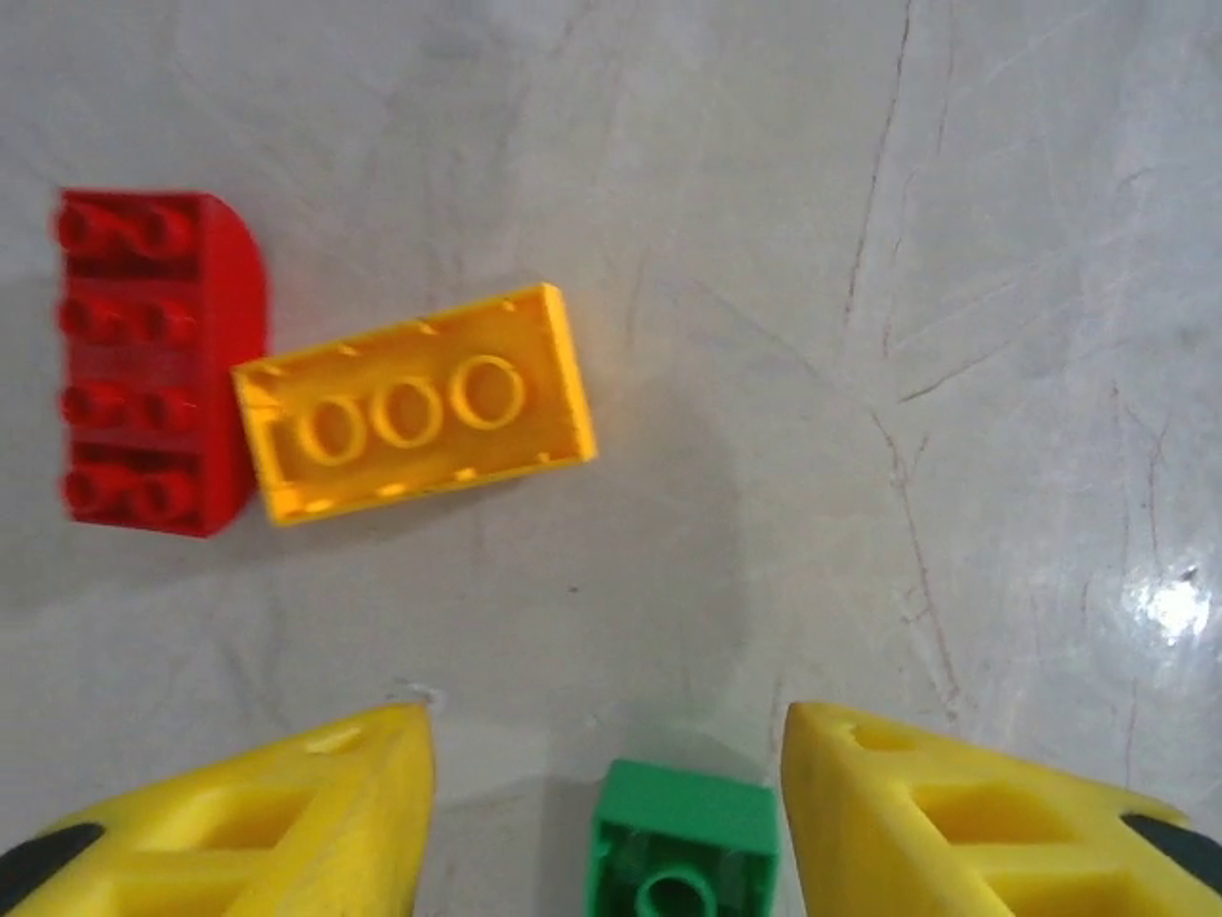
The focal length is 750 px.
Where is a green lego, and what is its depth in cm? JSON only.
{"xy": [684, 841], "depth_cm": 12.7}
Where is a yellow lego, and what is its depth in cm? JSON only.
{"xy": [455, 400], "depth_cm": 13.4}
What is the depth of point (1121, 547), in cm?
12.7
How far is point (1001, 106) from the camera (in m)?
0.12
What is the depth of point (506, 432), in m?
0.14
